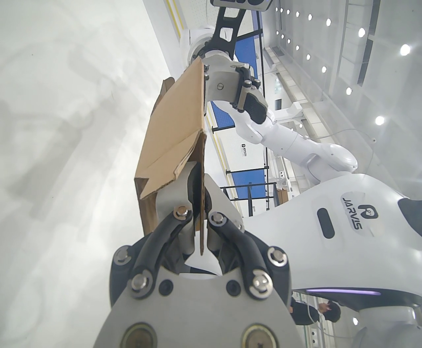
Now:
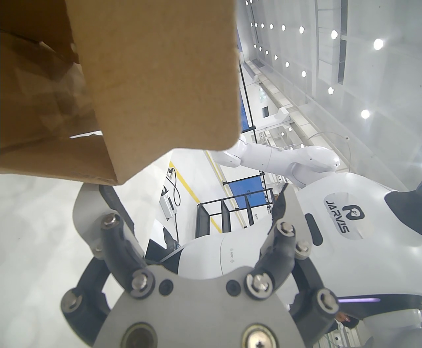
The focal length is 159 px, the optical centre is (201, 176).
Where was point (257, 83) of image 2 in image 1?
[274, 73]
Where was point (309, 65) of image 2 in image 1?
[331, 61]
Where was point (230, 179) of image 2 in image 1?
[234, 169]
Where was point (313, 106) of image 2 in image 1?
[328, 105]
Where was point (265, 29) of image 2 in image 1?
[290, 16]
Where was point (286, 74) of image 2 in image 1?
[305, 67]
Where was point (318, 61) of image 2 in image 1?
[341, 58]
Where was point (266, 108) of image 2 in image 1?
[279, 100]
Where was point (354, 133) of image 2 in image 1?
[365, 138]
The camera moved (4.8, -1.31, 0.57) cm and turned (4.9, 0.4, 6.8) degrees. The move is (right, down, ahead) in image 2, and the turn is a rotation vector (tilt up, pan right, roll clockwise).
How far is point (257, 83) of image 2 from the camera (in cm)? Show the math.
Same point in image 1: (274, 73)
Lens distortion: too large to triangulate
Depth ≈ 588.9 cm
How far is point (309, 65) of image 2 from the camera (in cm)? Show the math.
Same point in image 1: (331, 61)
Lens distortion: too large to triangulate
Depth ≈ 436.4 cm
